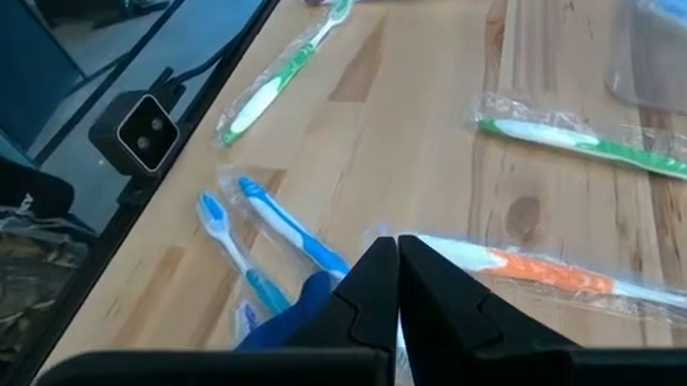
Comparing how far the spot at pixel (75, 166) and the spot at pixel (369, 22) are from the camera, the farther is the spot at pixel (75, 166).
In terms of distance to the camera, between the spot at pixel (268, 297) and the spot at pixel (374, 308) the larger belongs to the spot at pixel (268, 297).
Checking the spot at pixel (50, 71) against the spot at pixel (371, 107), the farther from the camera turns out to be the spot at pixel (50, 71).
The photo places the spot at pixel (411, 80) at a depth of 33.5cm.
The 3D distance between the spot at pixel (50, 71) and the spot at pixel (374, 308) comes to 237.8cm.
